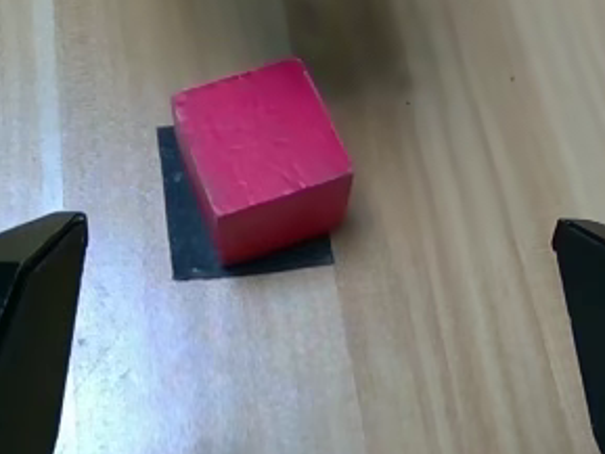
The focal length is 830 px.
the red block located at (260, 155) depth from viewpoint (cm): 22.4
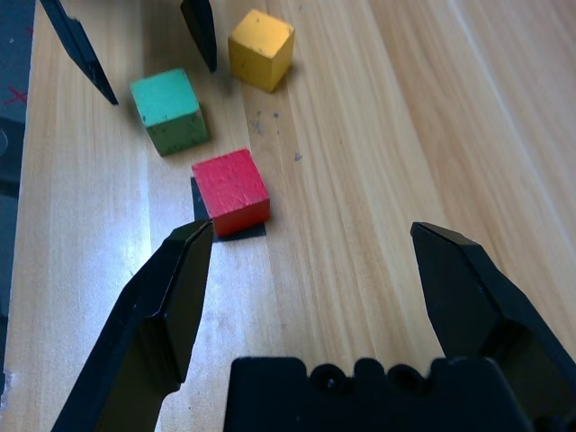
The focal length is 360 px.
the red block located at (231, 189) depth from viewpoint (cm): 22.5
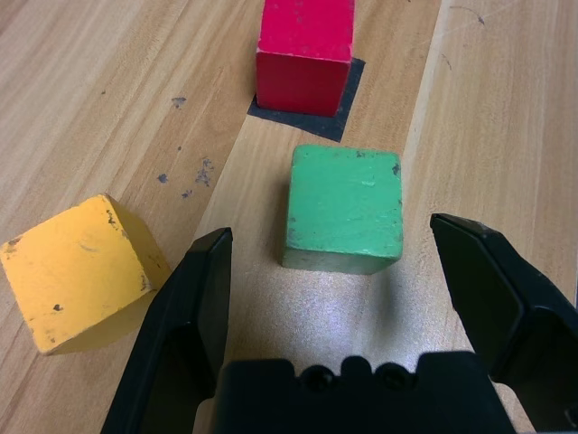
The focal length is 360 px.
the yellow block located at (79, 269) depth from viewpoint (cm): 11.5
